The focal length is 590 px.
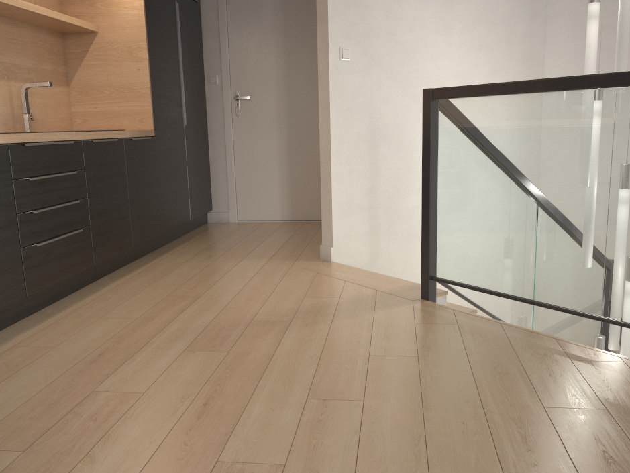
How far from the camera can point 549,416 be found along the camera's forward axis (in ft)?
5.66

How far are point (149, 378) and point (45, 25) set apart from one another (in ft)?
9.02

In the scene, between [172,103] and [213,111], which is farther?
[213,111]

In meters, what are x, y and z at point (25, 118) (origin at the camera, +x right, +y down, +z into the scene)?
(-1.72, -0.70, 3.54)

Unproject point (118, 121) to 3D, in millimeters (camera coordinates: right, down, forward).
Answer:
(-1371, -800, 4161)

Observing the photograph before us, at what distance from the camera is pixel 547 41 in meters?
4.83

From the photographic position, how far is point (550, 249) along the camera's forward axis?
7.72ft

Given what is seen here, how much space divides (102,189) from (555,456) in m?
2.78

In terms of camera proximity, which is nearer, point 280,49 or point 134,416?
point 134,416

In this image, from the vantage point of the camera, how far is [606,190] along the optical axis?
214 centimetres

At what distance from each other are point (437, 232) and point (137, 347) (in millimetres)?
1434

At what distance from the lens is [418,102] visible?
4042 mm

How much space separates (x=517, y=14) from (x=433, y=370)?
11.5 feet

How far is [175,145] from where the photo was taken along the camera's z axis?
179 inches

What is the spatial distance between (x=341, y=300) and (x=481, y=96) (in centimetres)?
115

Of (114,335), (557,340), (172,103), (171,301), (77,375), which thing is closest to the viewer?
(77,375)

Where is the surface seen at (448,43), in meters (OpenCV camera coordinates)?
(0.93, -1.34, 4.14)

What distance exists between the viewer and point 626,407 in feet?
5.79

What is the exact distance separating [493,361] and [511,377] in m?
0.14

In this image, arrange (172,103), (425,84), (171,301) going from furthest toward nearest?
(172,103) → (425,84) → (171,301)

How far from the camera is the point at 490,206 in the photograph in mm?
2554

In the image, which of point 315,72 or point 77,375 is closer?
point 77,375

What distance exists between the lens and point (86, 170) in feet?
10.7
